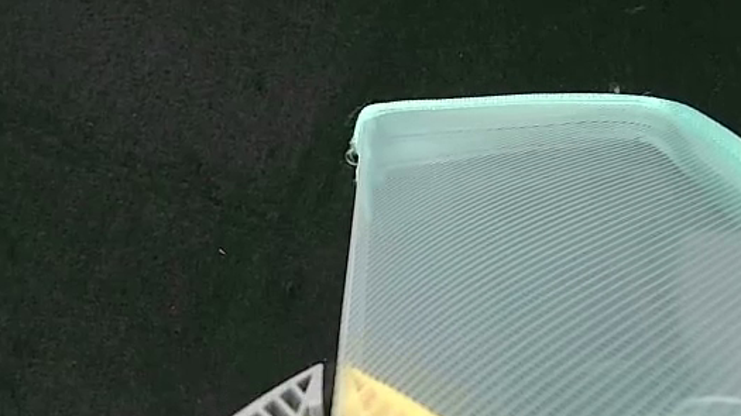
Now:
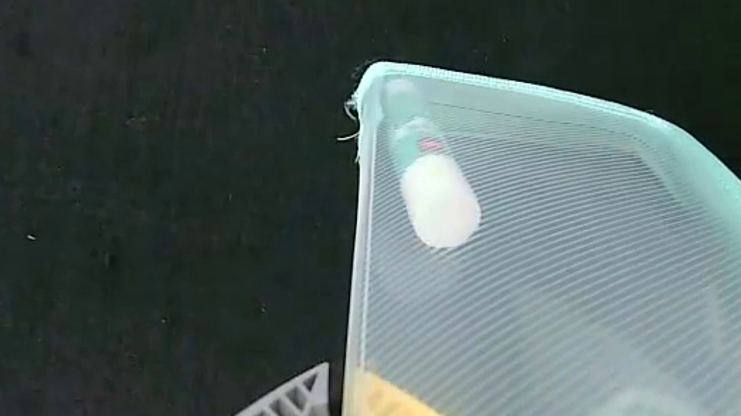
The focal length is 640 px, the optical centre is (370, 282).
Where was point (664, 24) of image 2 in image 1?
out of view
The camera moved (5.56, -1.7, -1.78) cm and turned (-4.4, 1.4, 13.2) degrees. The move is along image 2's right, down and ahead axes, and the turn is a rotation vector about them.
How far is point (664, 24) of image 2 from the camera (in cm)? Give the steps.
Match in image 1: out of view, so can't triangulate
Depth: about 25.7 cm
